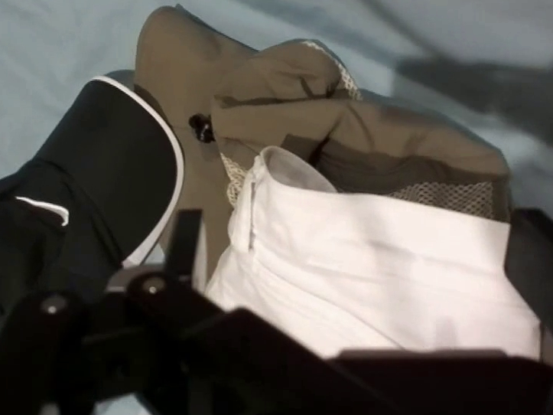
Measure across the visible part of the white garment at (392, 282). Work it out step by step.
Actual span ~ 15.8 cm
Edge pixels: (229, 228), (539, 331)
Apparent span = sqrt((539 - 229)**2 + (331 - 228)**2) = 327 px
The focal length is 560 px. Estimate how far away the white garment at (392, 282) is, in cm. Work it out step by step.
Distance = focal length * actual span / apparent span = 560 * 15.8 / 327 = 27.1 cm
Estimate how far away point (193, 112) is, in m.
0.387
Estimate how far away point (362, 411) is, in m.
0.073
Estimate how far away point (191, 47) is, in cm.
37.5
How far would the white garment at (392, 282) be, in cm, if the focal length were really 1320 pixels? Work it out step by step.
Distance = focal length * actual span / apparent span = 1320 * 15.8 / 327 = 63.8 cm
